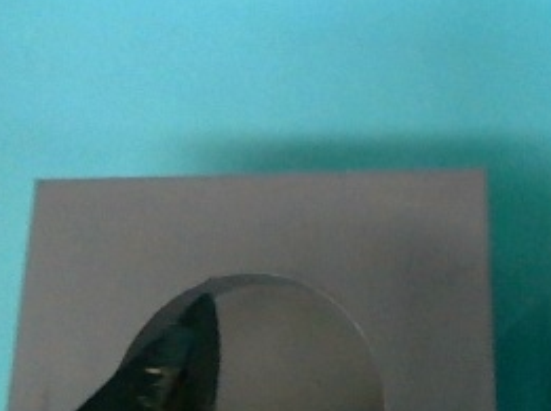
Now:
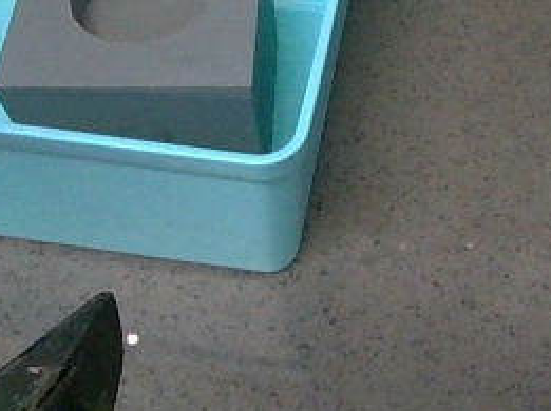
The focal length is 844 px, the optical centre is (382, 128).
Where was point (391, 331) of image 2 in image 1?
out of view
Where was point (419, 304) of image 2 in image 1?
out of view
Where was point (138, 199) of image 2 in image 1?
out of view
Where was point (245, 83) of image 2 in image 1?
out of view
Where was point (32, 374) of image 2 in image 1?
on the gripper
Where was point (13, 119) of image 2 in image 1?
out of view
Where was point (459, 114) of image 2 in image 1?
out of view
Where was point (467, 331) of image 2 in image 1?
out of view
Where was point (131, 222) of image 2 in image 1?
out of view
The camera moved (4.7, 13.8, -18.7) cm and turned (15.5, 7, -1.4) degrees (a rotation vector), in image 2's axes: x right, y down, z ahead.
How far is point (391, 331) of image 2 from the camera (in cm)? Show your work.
Same point in image 1: out of view, so can't triangulate
Depth by eye: about 32.3 cm
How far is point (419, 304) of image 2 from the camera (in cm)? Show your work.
Same point in image 1: out of view, so can't triangulate
Depth by eye: about 33.0 cm
